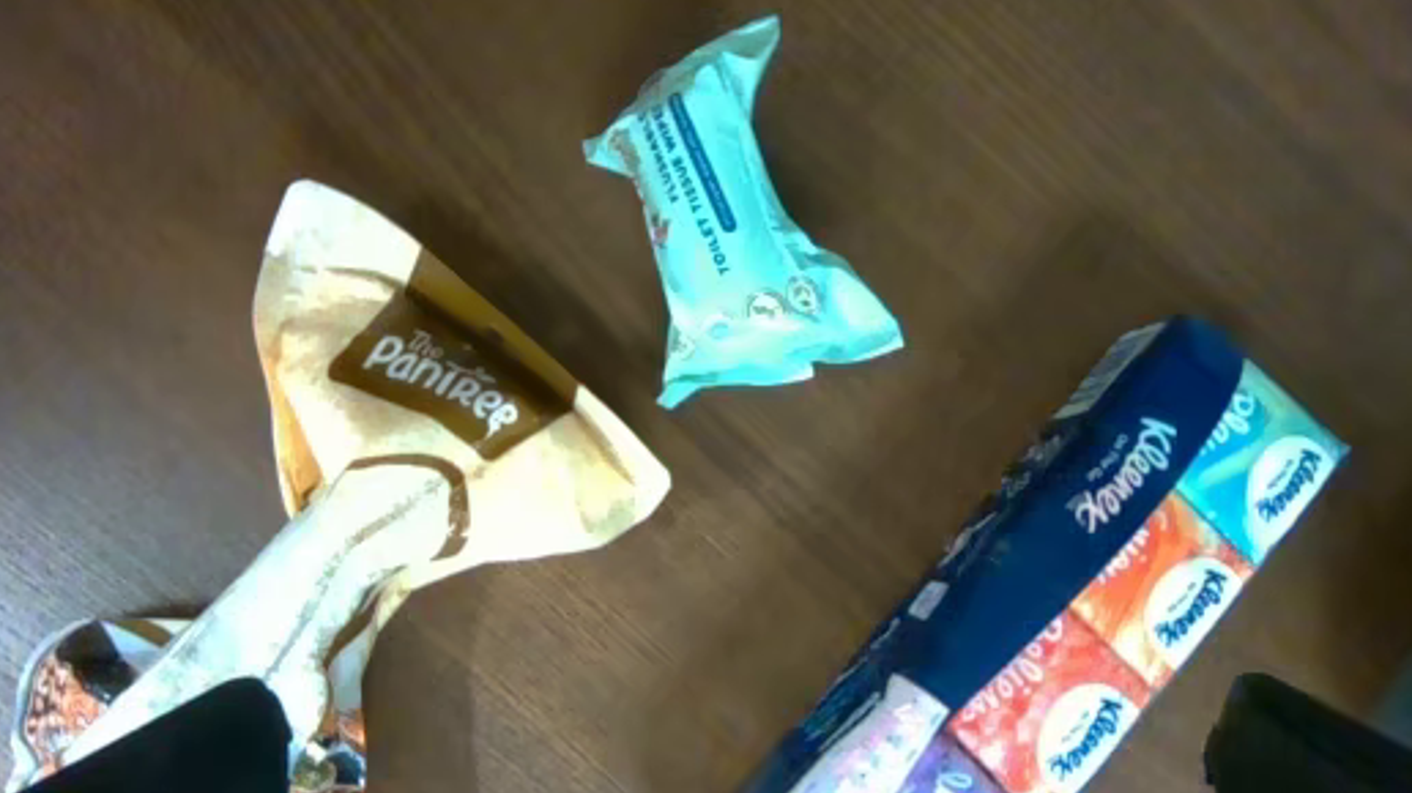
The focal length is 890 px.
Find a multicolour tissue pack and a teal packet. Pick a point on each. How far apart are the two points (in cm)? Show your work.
Multicolour tissue pack: at (975, 715), depth ≈ 26.7 cm
Teal packet: at (773, 307), depth ≈ 28.4 cm
Offset across the image ≈ 13.9 cm
Depth offset = 28.4 - 26.7 = 1.7 cm
Distance = √(offset across the image² + depth offset²) = √(13.9² + 1.7²) = 14.0 cm
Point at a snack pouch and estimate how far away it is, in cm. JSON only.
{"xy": [463, 466], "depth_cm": 27.1}
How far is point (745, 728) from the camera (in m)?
0.316
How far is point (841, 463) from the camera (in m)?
0.330
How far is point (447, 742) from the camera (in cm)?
30.2
